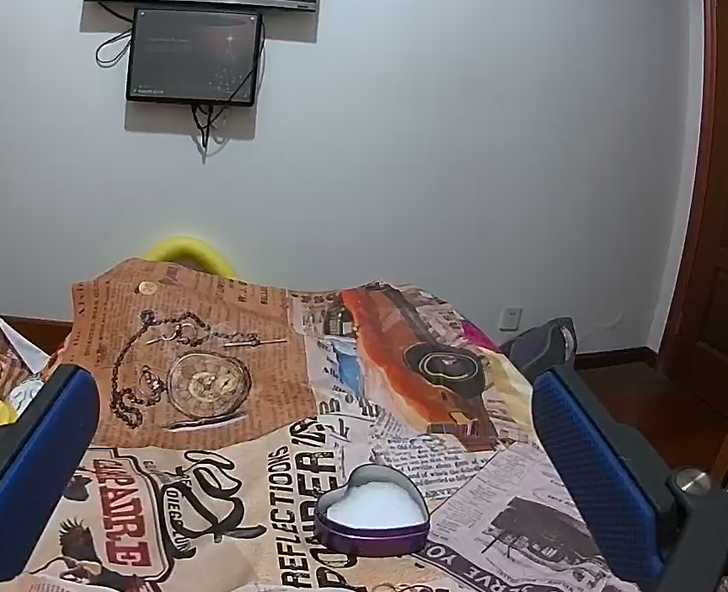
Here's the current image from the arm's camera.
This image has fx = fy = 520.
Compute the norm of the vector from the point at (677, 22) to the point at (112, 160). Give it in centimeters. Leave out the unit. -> 236.8
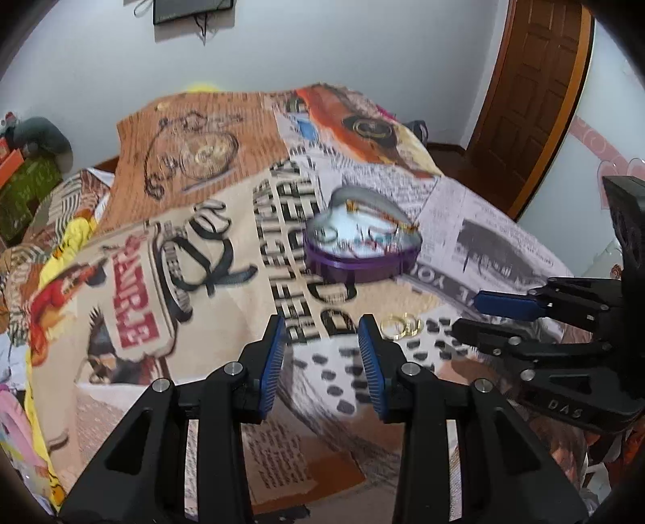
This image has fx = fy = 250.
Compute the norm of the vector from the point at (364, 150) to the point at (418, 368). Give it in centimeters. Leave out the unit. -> 57.2
